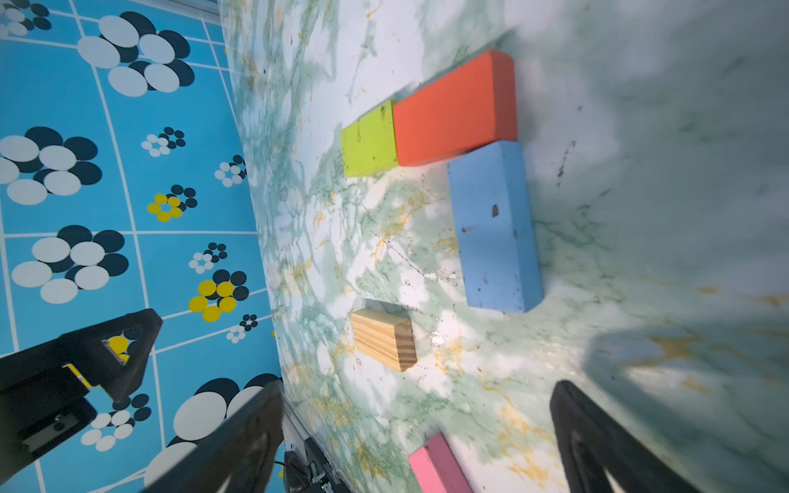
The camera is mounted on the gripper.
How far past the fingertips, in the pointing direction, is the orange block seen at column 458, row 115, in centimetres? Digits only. 5.9
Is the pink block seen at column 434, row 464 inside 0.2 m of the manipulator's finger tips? Yes.
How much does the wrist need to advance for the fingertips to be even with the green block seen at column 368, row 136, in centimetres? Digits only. 10.8
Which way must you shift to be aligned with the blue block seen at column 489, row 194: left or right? right
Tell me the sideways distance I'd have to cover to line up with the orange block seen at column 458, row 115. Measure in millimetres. 19 to the right
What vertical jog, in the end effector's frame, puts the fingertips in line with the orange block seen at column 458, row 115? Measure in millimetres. 80 up
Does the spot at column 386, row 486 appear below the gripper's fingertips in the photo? Yes.
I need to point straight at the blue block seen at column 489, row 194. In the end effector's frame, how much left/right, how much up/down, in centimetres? 2.9 to the right, 5.6 up
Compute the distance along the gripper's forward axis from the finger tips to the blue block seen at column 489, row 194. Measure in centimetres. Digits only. 4.0
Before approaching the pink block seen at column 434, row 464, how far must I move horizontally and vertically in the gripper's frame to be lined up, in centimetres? 1.3 to the right, 9.0 down
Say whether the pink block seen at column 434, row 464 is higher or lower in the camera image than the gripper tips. Lower.
